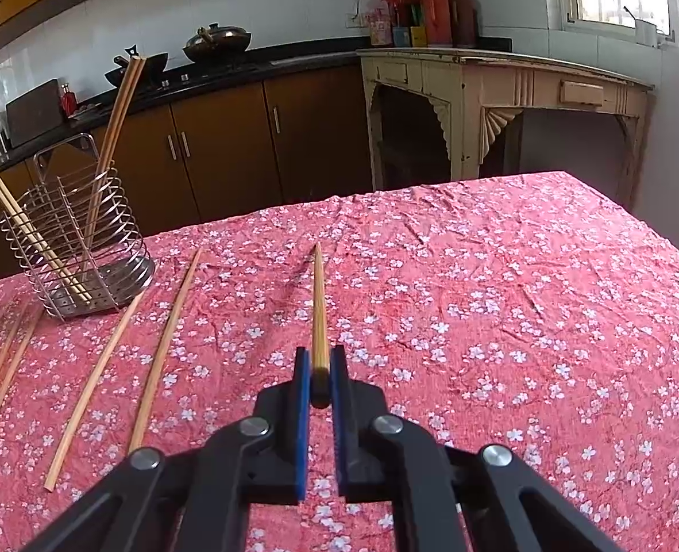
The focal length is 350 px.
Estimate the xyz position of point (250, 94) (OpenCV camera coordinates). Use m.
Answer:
(-0.333, -0.697, 1.199)

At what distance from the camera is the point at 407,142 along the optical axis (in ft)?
3.876

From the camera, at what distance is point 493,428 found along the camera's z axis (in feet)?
0.602

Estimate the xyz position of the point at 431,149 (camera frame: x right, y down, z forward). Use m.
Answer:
(0.311, -0.420, 1.106)

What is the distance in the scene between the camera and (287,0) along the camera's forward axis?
4.641ft

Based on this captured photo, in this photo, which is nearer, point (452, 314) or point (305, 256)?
point (452, 314)

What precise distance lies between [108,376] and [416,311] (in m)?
0.254

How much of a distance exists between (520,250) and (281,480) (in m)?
0.340

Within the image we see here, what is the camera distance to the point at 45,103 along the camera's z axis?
4.125 feet

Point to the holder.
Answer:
(86, 247)

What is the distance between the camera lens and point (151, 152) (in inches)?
47.71

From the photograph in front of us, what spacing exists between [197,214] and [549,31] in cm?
173.2

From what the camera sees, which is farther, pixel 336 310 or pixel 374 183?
pixel 374 183

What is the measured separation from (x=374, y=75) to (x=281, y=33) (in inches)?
32.77

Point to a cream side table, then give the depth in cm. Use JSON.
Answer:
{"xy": [500, 109], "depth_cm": 64.6}

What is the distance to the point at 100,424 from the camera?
195 millimetres

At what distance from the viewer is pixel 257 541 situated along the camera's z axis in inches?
5.53

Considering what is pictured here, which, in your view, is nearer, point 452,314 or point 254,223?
point 452,314

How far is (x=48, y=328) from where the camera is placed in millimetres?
280
